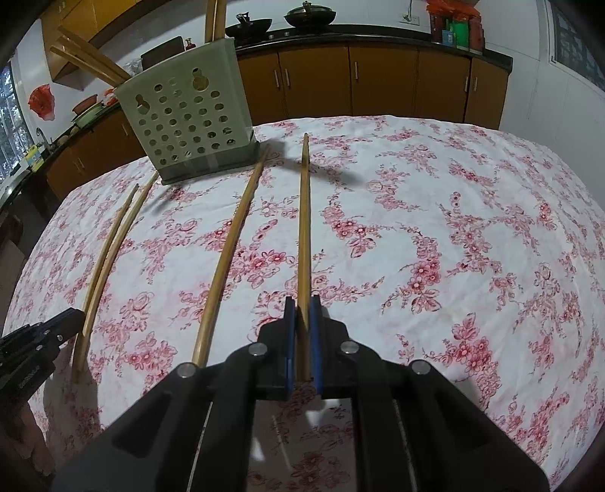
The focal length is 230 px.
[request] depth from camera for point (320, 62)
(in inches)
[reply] Roughly 38.2 inches.
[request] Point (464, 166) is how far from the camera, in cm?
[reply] Roughly 21.1 centimeters.
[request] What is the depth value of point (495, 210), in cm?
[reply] Roughly 16.2 centimeters.
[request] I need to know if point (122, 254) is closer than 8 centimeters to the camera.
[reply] No.
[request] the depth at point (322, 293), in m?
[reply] Roughly 0.138 meters.
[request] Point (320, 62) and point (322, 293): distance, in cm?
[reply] Roughly 132.6 centimeters.
